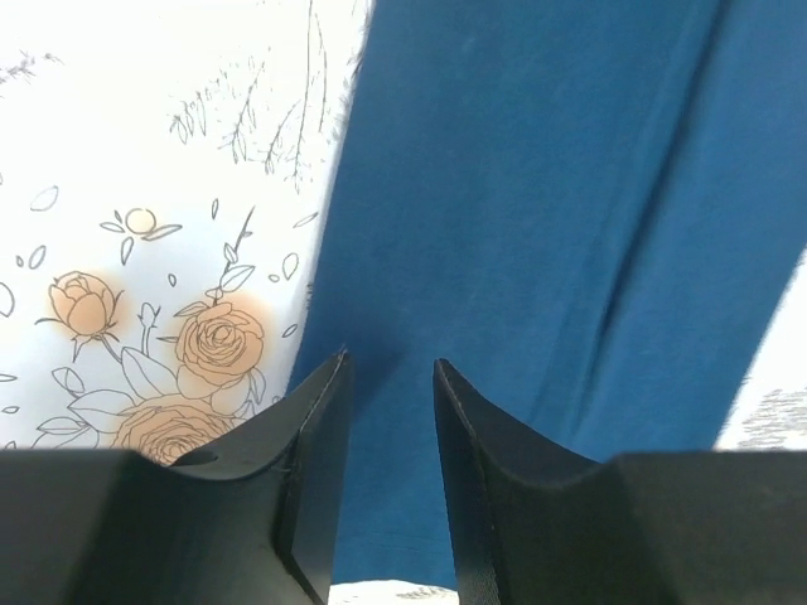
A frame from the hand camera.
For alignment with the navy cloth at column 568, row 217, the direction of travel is right.
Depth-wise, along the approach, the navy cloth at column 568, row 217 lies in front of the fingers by 5.6 cm.
